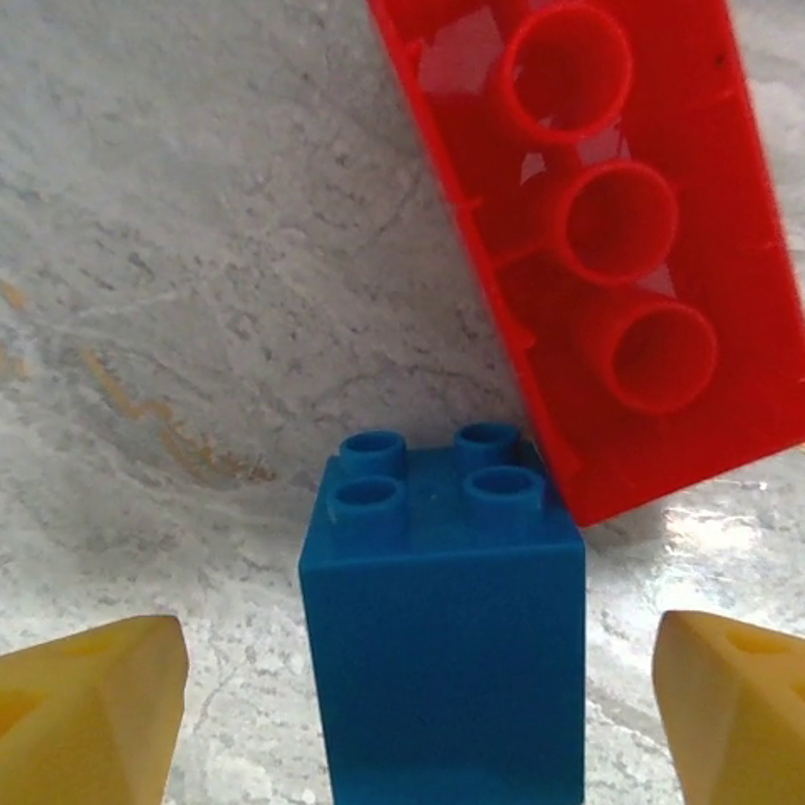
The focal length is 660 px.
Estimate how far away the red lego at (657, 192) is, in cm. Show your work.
Physical size ≈ 3.2 cm
Opposite edges: (474, 264), (762, 152)
Size in the image = √((762 - 474)² + (264 - 152)²) = 309 px
Depth = focal length × physical size / size in the image = 660 × 3.2 / 309 = 6.8 cm
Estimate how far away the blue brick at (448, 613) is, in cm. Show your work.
Physical size ≈ 3.1 cm
Opposite edges: (306, 613), (584, 613)
Size in the image = 584 - 306 = 278 px
Depth = focal length × physical size / size in the image = 660 × 3.1 / 278 = 7.4 cm
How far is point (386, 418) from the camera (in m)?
0.099
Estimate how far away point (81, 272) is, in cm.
9.2
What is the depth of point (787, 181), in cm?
8.9
